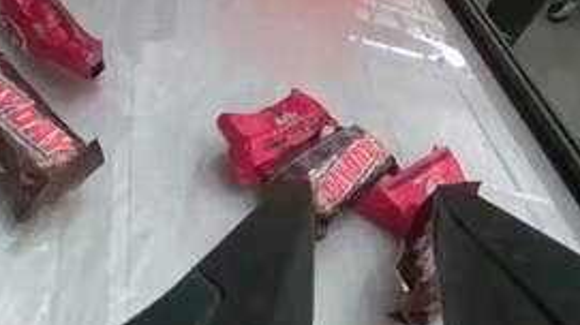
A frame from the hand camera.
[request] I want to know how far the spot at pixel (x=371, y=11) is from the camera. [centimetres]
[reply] 54.7
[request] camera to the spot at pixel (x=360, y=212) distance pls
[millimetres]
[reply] 353
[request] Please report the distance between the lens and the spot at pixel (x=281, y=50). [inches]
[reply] 17.2
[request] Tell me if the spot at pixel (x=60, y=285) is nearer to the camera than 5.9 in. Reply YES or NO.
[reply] NO.
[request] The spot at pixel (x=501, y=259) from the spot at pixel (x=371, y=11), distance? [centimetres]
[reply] 48.8
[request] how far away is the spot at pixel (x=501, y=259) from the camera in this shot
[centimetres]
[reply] 8.0
